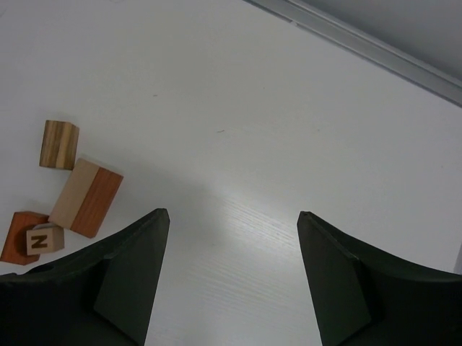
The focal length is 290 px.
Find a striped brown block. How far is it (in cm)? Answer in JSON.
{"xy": [90, 189], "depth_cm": 36.8}
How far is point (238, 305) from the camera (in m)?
0.392
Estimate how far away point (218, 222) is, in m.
0.399
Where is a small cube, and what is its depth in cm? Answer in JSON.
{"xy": [60, 133], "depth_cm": 35.4}
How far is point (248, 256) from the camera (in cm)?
40.0
